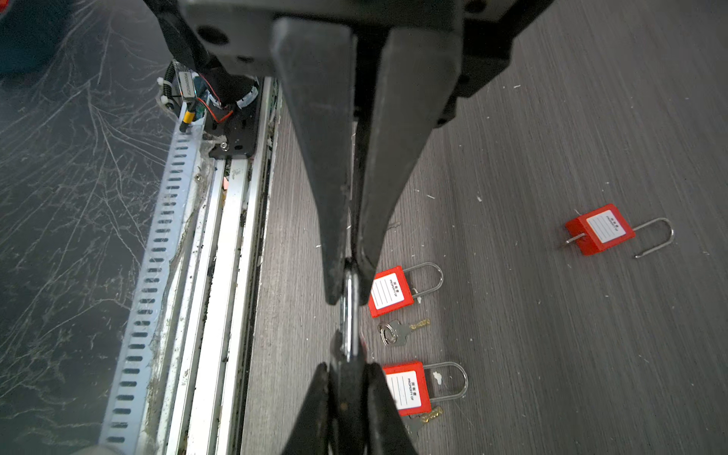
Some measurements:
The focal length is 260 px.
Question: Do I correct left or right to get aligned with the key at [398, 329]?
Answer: Right

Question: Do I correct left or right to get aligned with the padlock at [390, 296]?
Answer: Right

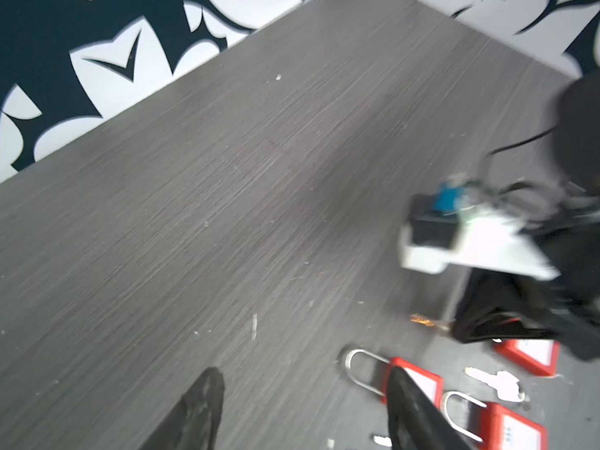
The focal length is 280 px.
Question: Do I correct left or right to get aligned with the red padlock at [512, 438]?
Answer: Right

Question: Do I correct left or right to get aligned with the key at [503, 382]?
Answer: Right

